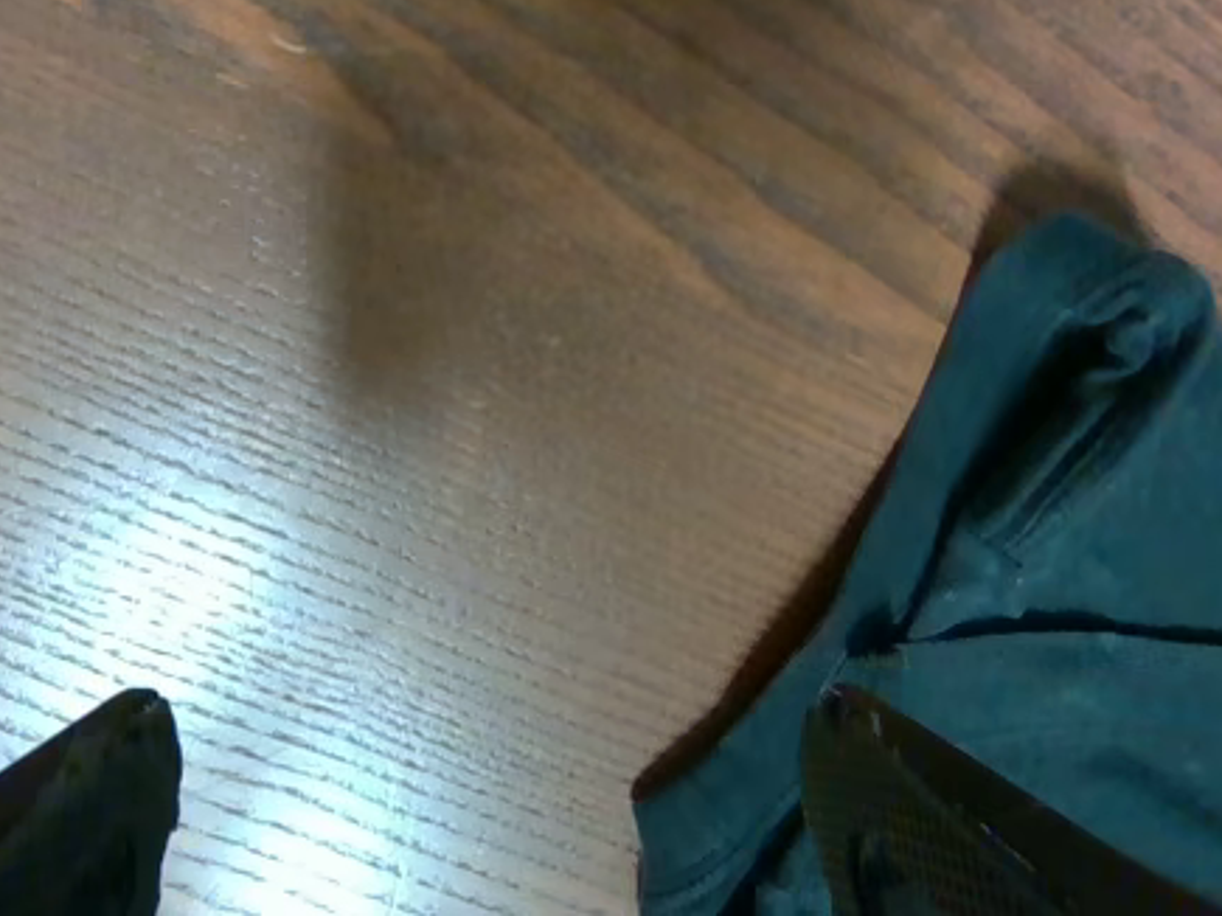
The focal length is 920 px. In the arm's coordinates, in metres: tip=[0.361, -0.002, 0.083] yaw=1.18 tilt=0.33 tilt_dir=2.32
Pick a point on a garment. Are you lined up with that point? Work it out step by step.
Garment: pixel (1108, 611)
Spot straight below the gripper: (423, 506)
Offset right in the image ≈ 0.159 m
Offset up in the image ≈ -0.030 m
Image right, in the arm's axes = (cos(yaw), sin(yaw)) = (cos(1.18), sin(1.18)) = (0.381, 0.925)
Image up, in the arm's axes = (-sin(yaw), cos(yaw)) = (-0.925, 0.381)
Move = offset right × image right + offset up × image up = 0.159 × (0.381, 0.925) + (-0.030) × (-0.925, 0.381) = (0.088, 0.136) m
New position = tip + move = (0.361, -0.002) + (0.088, 0.136) = (0.449, 0.134) m
Length of the move = √(0.088² + 0.136²) = 0.162 m
Lined up (within 0.02 m)? 0.162 ≥ 0.02, so no
